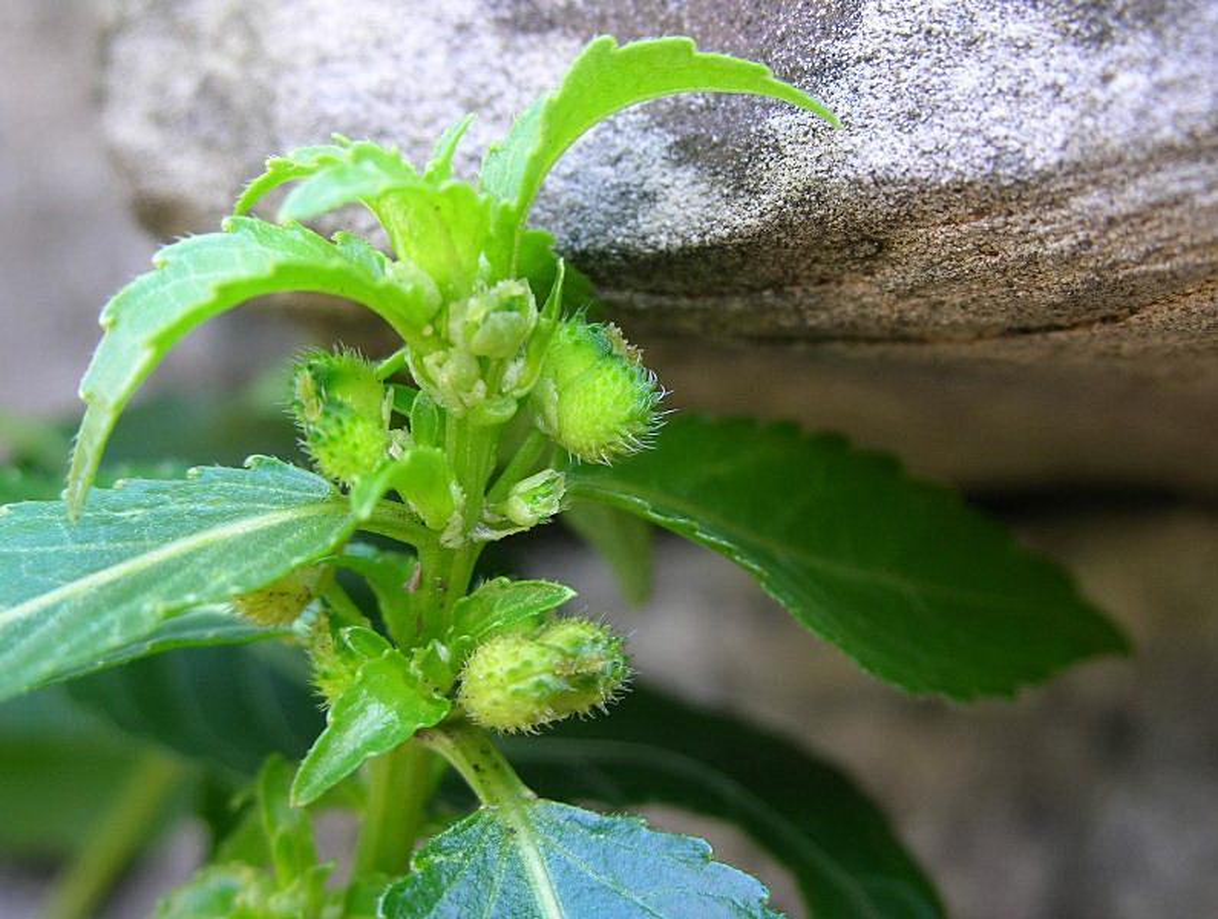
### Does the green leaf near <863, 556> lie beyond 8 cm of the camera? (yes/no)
yes

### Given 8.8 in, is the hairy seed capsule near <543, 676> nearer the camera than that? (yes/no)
yes

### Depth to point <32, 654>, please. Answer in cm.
From where the picture was taken, point <32, 654> is about 8.6 cm away.

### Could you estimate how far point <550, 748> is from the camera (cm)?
Relative to the camera, point <550, 748> sits at a depth of 12.1 cm.

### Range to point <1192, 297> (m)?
The depth of point <1192, 297> is 0.093 m.

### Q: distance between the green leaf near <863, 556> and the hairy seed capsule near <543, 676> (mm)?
The green leaf near <863, 556> and the hairy seed capsule near <543, 676> are 32 mm apart.

